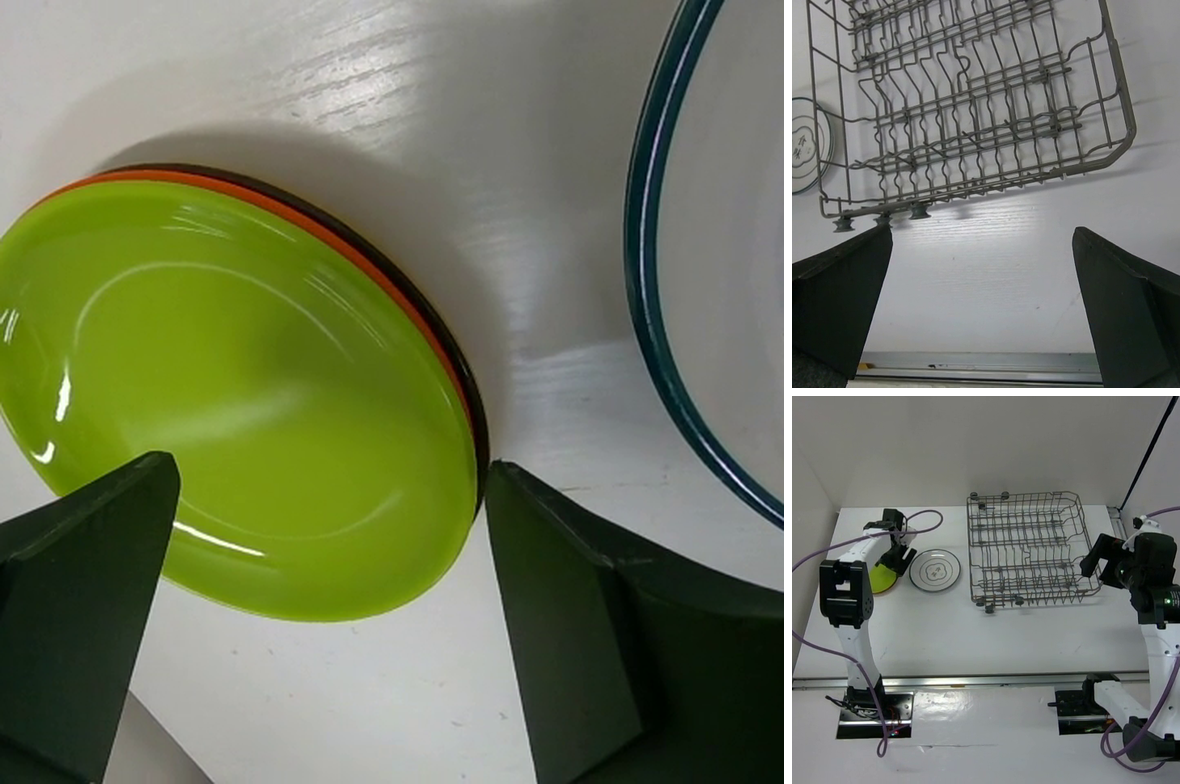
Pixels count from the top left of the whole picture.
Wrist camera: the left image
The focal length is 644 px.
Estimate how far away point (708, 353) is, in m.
0.13
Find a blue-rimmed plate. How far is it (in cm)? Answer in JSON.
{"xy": [745, 245], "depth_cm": 12.0}
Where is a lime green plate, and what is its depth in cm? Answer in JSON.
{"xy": [238, 393], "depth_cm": 18.3}
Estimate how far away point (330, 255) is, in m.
0.14
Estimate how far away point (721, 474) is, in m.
0.14
